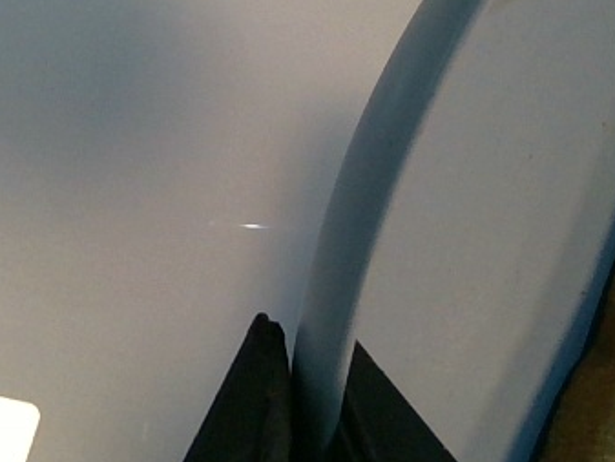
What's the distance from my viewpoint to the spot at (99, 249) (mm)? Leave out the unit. 387
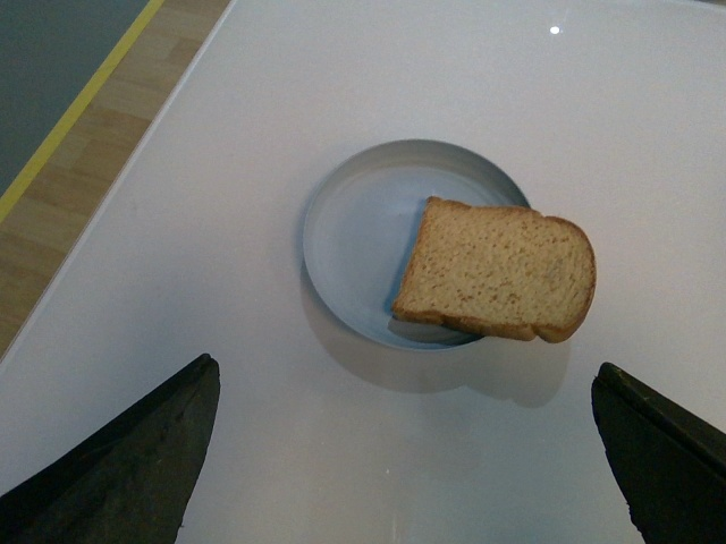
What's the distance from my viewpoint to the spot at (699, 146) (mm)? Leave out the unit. 440
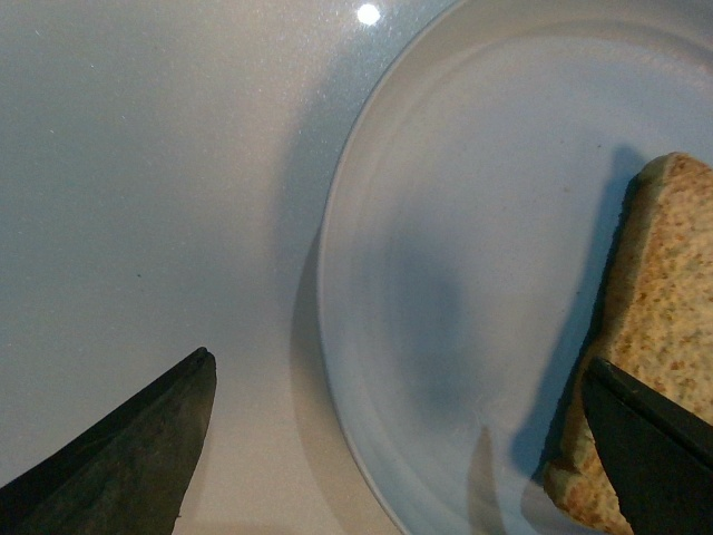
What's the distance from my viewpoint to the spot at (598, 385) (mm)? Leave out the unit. 95
